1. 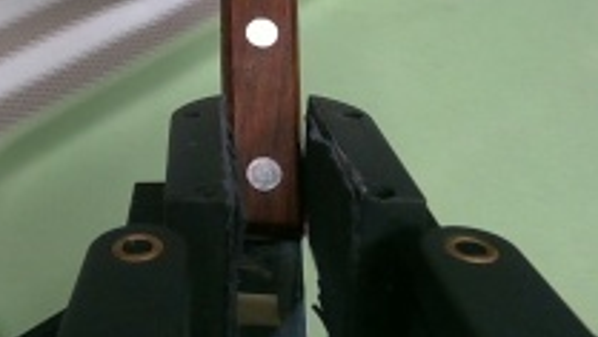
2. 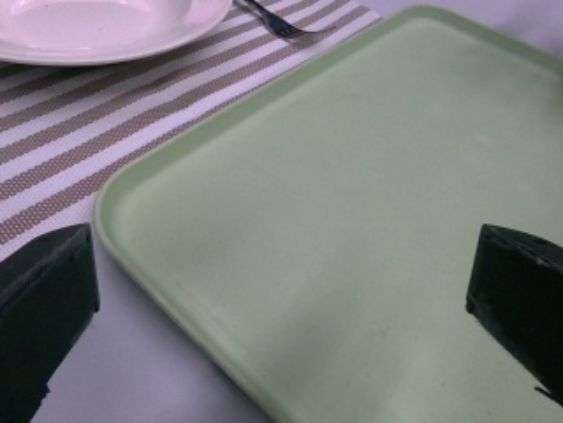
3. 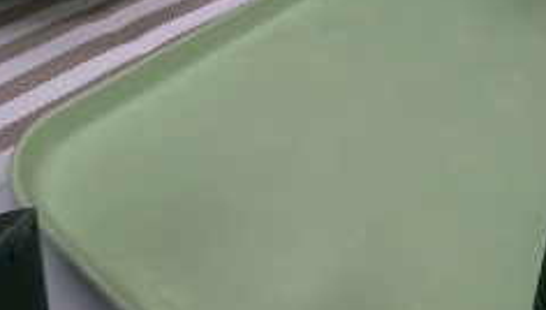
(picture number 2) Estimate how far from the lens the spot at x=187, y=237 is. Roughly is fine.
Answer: around 18cm
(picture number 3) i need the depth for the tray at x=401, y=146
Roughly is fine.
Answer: around 22cm
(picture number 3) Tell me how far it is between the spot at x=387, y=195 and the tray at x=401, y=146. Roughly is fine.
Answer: around 3cm
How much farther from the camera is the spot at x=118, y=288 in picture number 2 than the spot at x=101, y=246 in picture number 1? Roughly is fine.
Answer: 9cm
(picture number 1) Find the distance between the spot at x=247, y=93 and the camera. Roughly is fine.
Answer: around 9cm
